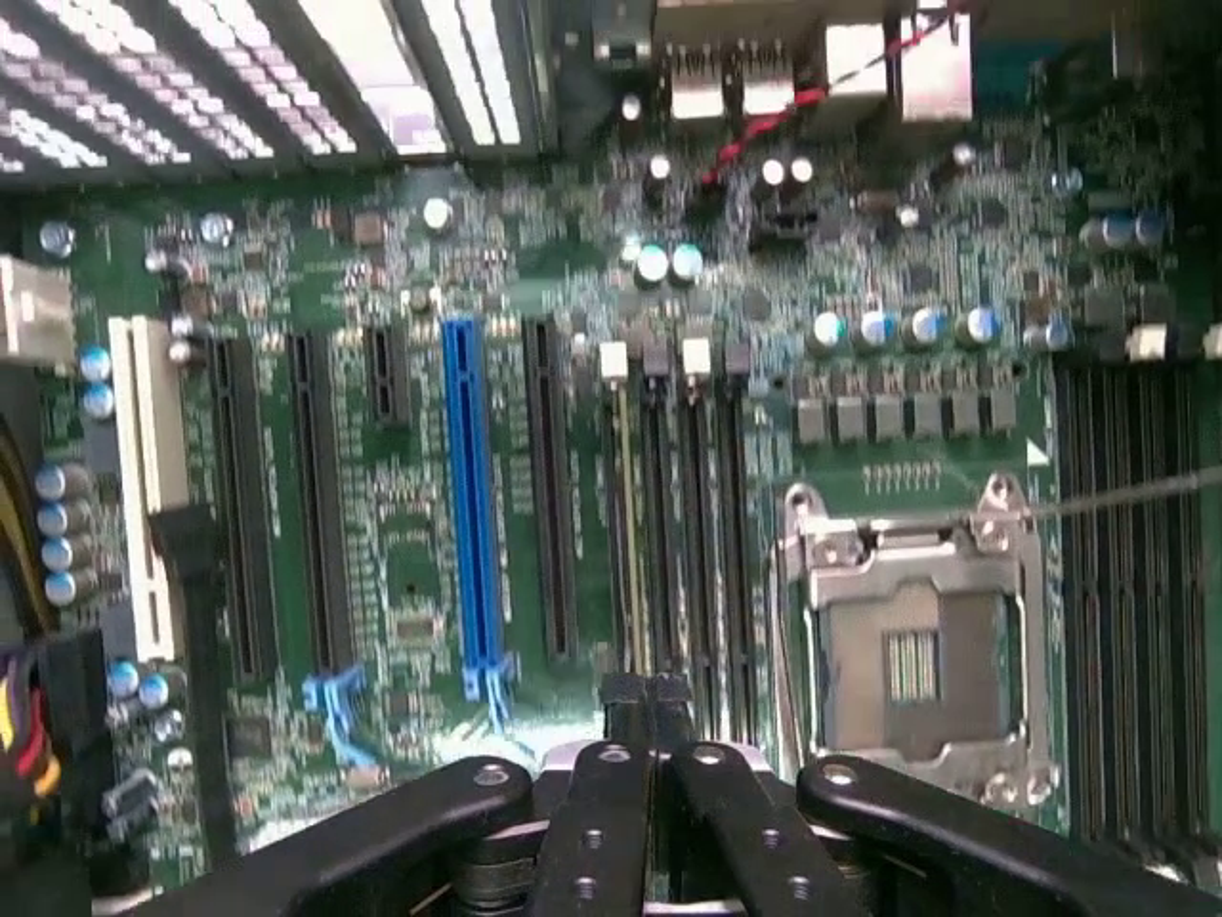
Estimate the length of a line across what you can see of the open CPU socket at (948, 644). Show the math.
Physical size ~ 6.8 cm
Edge pixels: (803, 655), (1045, 637)
Size in the image = sqrt((1045 - 803)**2 + (655 - 637)**2) = 243 px
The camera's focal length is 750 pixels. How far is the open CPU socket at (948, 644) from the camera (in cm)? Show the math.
Distance from the camera = focal length * physical size / size in the image = 750 * 6.8 / 243 = 21.0 cm
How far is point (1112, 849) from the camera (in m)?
0.20
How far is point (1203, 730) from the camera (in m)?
0.21
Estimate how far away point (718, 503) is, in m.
0.20
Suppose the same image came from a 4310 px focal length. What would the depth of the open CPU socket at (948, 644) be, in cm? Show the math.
Distance from the camera = focal length * physical size / size in the image = 4310 * 6.8 / 243 = 120.6 cm
